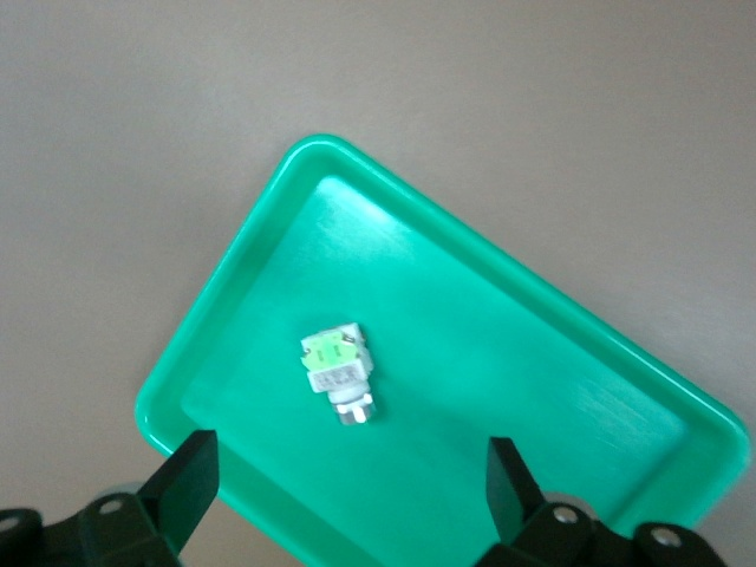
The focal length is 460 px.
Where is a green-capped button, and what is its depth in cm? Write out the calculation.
Pixel: (337, 373)
Edge pixels: (327, 331), (357, 421)
Span in pixels = sqrt((357 - 327)**2 + (421 - 331)**2) = 95 px
Physical span ~ 6.3 cm
Depth = focal length * physical span / span in pixels = 460 * 6.3 / 95 = 30.5 cm
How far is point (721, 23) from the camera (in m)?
0.267
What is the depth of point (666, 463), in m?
0.294
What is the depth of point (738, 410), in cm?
28.9
